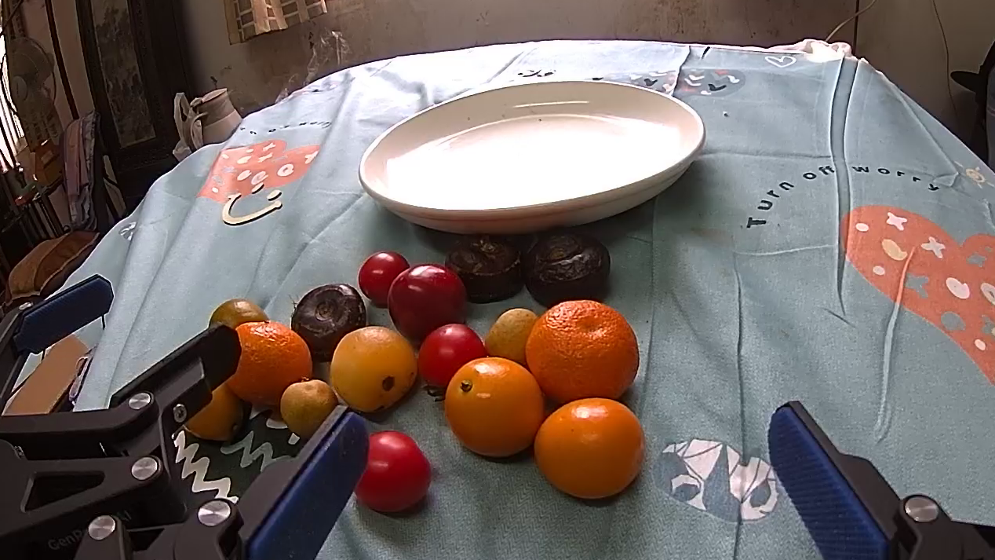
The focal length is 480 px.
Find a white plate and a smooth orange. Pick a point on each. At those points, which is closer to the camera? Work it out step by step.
White plate: pixel (548, 153), depth: about 36.7 cm
Smooth orange: pixel (587, 447), depth: about 15.0 cm
Depths: 15.0 < 36.7
Closer: smooth orange
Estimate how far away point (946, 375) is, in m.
0.165
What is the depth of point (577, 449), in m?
0.151
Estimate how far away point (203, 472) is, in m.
0.161
